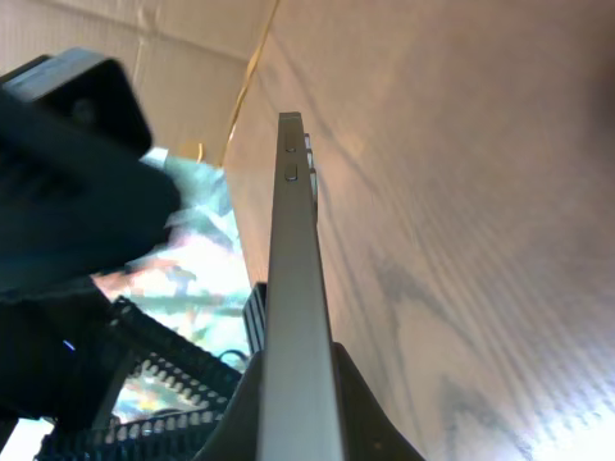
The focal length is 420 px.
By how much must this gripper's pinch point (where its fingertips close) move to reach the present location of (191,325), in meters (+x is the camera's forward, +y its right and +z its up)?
(1.046, -0.318, -0.231)

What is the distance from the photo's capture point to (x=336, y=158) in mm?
413

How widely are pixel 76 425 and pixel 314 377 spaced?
4.19 inches

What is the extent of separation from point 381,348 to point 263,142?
1.244ft

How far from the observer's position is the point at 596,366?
189mm

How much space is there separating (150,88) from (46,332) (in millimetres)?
632

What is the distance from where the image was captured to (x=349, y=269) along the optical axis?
36.9cm

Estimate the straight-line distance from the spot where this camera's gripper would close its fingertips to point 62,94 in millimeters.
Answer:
111

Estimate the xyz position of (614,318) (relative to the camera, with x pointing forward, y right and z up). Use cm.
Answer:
(18.5, 13.2, -3.8)

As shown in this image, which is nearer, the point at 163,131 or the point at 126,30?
the point at 126,30

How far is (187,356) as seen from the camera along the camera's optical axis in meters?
0.141

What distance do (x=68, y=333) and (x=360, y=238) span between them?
0.255 m

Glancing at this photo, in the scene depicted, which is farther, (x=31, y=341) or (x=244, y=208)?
(x=244, y=208)

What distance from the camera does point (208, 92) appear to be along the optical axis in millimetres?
705

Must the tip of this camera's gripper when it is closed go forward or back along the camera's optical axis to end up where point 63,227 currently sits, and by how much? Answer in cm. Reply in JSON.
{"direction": "back", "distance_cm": 4.4}

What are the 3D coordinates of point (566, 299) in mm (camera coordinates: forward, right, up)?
(204, 123, -33)

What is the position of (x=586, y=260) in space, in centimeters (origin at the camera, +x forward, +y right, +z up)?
(19.9, 12.9, -1.4)

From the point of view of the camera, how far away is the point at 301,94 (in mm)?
505

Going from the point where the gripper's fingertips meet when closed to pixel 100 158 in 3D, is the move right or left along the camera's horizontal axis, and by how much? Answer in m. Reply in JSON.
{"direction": "left", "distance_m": 0.023}

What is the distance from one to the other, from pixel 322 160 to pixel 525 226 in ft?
0.797

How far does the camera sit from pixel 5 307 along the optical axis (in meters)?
0.119

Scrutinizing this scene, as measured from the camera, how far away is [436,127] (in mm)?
295

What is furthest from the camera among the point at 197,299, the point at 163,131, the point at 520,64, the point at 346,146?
the point at 197,299

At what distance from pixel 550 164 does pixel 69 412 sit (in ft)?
0.788

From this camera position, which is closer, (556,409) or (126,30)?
(556,409)

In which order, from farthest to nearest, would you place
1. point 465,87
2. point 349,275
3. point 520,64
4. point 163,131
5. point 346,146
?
point 163,131, point 346,146, point 349,275, point 465,87, point 520,64

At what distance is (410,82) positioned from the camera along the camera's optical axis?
32.6 centimetres
